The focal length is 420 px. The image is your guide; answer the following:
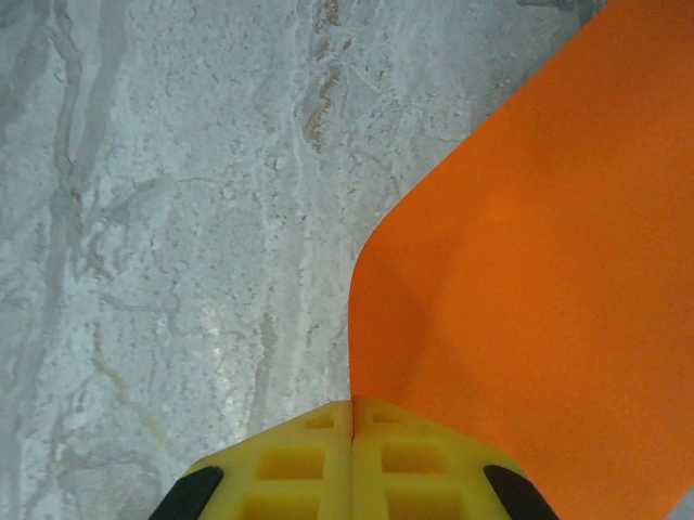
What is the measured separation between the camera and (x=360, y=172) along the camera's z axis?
141 millimetres

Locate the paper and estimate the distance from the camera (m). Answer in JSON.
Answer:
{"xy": [542, 272], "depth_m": 0.115}

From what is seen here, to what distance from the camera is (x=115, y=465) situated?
128mm

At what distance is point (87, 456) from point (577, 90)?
190 mm

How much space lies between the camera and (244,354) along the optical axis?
13.1 centimetres

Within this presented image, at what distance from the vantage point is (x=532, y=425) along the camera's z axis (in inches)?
4.18

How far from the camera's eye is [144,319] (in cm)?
14.1

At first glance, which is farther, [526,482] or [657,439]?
[657,439]

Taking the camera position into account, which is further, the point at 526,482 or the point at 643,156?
the point at 643,156

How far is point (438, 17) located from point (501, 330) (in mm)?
115

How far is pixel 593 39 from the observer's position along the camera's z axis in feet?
0.440

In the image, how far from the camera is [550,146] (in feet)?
0.411

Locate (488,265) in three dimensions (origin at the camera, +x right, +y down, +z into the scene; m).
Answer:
(0.039, 0.002, 0.118)

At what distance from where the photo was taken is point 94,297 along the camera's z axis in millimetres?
146

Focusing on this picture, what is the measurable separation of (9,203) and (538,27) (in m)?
0.209

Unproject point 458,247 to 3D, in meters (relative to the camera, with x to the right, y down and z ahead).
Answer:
(0.031, -0.004, 0.121)

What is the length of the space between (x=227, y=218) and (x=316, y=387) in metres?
0.065

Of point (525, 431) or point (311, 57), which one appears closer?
point (525, 431)
